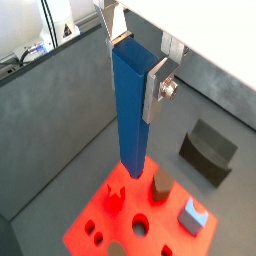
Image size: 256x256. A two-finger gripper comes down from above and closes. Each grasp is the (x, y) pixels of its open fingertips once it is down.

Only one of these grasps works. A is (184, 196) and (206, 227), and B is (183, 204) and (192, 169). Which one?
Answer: A

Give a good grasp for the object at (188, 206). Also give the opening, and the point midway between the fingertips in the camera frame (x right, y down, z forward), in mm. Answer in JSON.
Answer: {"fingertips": [[185, 230], [194, 206]], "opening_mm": 44, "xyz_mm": [132, 135, 312]}

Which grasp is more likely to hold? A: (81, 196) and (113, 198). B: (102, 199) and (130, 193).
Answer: B

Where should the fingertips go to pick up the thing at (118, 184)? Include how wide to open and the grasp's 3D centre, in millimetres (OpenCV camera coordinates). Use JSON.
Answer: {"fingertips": [[103, 198], [129, 193]], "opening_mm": 56, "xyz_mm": [-18, 107, 333]}

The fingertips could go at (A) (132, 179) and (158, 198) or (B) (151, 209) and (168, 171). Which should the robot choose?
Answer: B

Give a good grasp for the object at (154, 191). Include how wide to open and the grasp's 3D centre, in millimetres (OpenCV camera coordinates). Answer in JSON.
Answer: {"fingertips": [[146, 180], [174, 199]], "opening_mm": 64, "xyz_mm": [77, 99, 341]}

